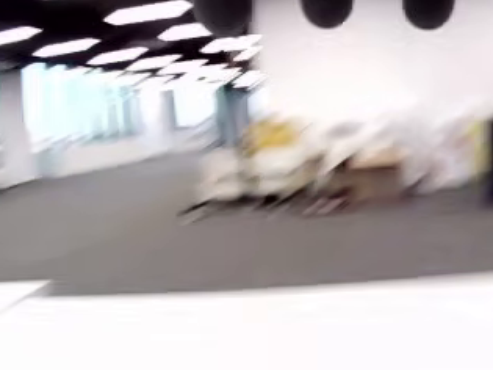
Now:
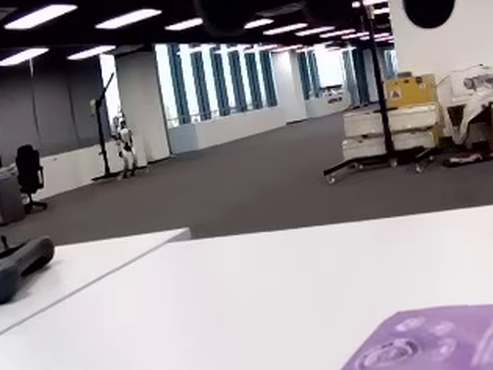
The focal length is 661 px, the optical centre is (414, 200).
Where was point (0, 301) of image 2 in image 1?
out of view
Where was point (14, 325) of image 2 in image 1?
out of view
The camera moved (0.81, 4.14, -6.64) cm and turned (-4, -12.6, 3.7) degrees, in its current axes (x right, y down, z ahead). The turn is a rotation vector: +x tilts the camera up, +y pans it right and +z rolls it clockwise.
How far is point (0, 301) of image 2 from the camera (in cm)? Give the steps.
Match in image 1: out of view, so can't triangulate
Depth by eye ~ 57.0 cm
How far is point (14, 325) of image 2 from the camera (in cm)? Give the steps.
Match in image 1: out of view, so can't triangulate
Depth by eye ~ 49.5 cm
